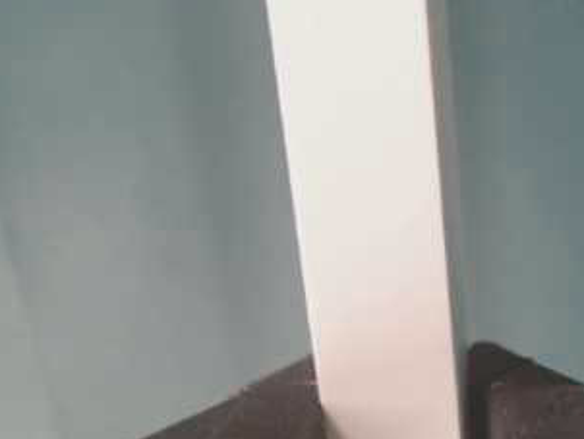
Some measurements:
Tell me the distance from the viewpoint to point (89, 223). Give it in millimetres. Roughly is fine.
426 millimeters
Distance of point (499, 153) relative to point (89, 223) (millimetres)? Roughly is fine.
138 millimeters
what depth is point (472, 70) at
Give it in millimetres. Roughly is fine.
384 millimeters
